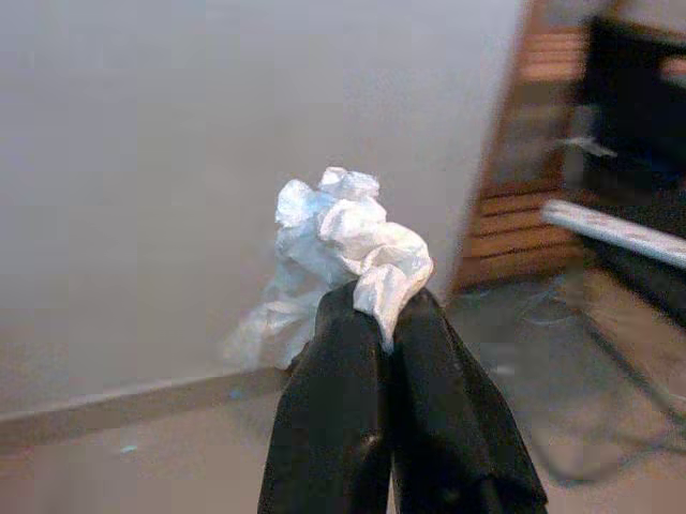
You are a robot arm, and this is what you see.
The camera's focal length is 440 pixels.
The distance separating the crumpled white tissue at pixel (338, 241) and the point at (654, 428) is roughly 99.1 centimetres.
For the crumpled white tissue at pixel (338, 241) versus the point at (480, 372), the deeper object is the crumpled white tissue at pixel (338, 241).
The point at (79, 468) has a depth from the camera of 85.1 centimetres.
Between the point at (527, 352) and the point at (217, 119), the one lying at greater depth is the point at (527, 352).
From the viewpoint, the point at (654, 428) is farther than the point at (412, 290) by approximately 74.2 centimetres.
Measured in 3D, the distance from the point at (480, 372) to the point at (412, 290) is 1.8 centimetres.
